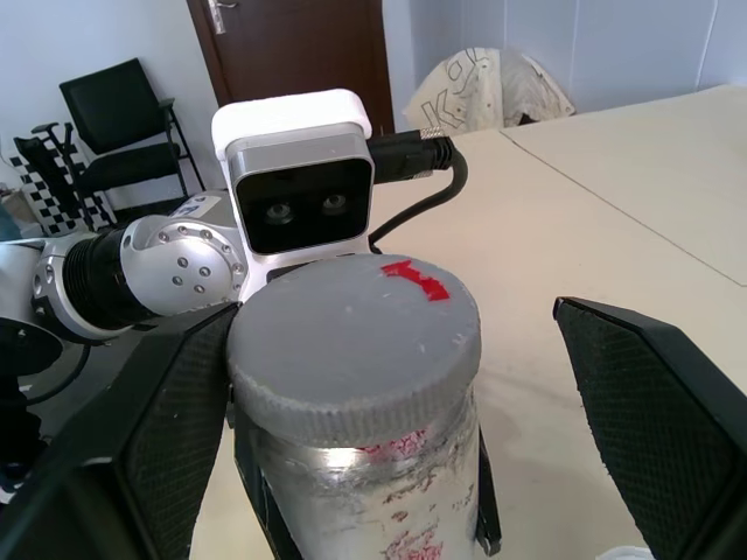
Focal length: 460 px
gripper aperture needed for the grey ribbed lid? Roughly is fine.
5 centimeters

What's the depth of the grey ribbed lid in this frame? Roughly is fine.
8 centimeters

